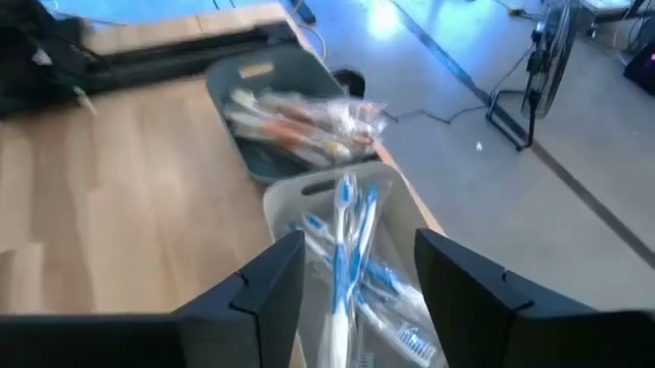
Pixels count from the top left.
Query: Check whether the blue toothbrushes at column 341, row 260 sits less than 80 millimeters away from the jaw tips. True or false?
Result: False
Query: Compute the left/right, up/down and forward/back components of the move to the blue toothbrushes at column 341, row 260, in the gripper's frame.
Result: 5 millimeters left; 107 millimeters down; 150 millimeters forward
